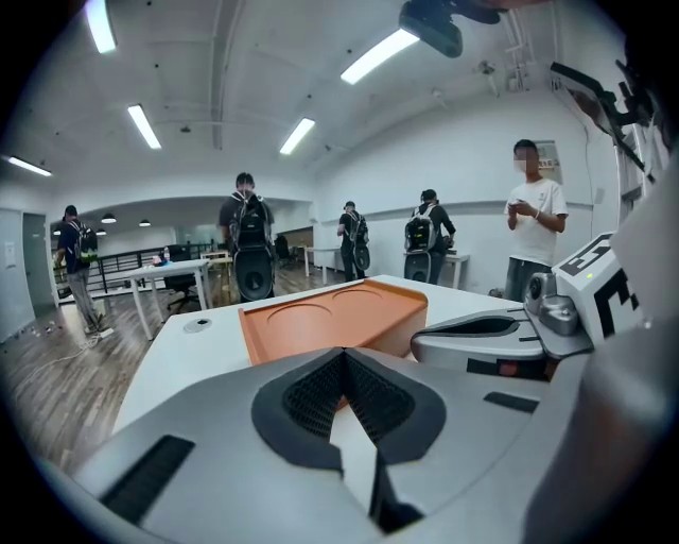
Euclidean the tray seen at (x=329, y=318)–the spot at (x=385, y=157) (m): 3.5
estimated 3D distance, the spot at (x=285, y=249) to the spot at (x=465, y=198) (m): 4.9
measured depth of the tray seen at (x=329, y=318) (m): 0.2
depth separation the spot at (x=351, y=247) to the spot at (x=285, y=249) (m): 2.5
the spot at (x=232, y=164) distance to camera (m): 3.1
the spot at (x=279, y=242) camera range (m): 5.2
larger camera distance the spot at (x=385, y=157) or the spot at (x=397, y=316): spot at (x=385, y=157)
camera range to the spot at (x=465, y=198) (m): 1.8
